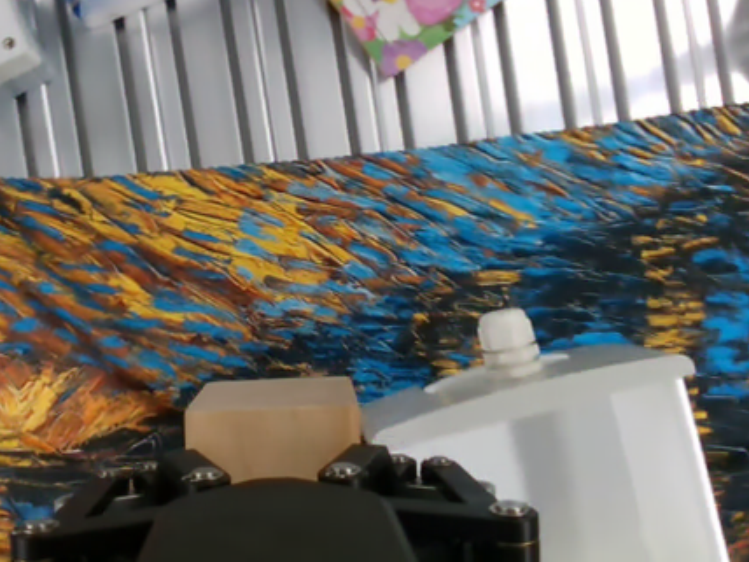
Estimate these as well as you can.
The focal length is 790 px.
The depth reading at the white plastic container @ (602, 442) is 483 millimetres.
